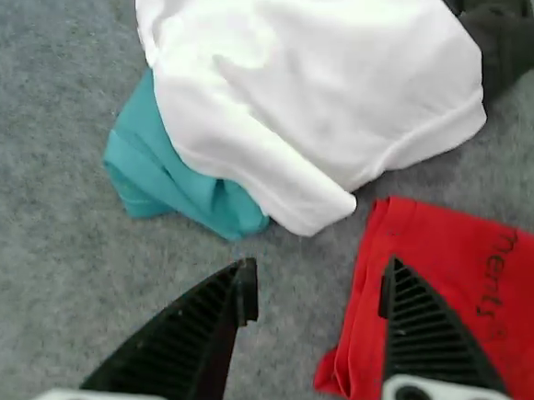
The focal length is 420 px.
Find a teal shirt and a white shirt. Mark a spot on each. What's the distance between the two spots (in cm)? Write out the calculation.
Teal shirt: at (151, 178), depth: about 24.9 cm
White shirt: at (295, 95), depth: about 23.2 cm
Difference in the image plane: about 9.6 cm
Depth difference = 24.9 - 23.2 = 1.7 cm
Distance = sqrt(difference in the image plane^2 + depth difference^2) = sqrt(9.6^2 + 1.7^2) = 9.7 cm
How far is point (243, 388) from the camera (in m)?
0.29
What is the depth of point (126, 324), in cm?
28.6
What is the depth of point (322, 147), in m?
0.24
